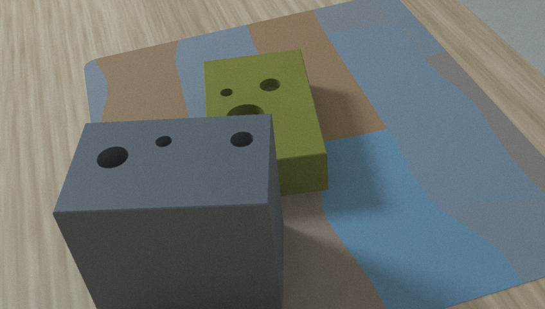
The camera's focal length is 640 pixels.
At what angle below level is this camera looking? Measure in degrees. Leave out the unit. 43
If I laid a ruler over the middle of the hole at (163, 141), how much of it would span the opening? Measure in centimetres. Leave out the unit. 0.7
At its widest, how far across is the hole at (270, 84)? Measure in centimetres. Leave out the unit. 1.2
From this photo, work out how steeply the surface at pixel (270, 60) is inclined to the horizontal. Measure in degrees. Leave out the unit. 0
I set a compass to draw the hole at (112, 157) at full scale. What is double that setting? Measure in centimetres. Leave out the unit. 1.2
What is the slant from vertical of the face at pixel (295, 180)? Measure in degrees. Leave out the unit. 0
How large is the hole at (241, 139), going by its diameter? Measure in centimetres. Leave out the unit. 0.9
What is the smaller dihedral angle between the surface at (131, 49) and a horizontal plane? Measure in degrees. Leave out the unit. 3
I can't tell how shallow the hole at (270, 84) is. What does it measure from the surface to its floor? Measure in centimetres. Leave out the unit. 0.6
